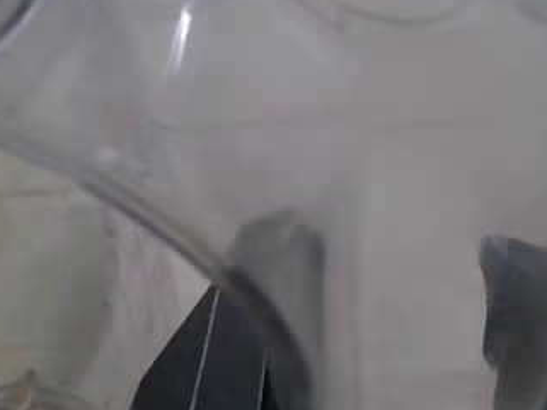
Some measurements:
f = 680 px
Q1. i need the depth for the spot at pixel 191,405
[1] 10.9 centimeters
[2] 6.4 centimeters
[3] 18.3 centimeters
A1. 2

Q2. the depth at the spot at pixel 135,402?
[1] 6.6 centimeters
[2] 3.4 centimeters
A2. 1

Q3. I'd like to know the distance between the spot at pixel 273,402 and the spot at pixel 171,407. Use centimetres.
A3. 1.0 centimeters.

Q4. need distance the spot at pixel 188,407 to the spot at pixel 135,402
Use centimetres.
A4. 0.6 centimeters.

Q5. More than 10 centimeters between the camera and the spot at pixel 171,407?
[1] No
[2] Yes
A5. 1

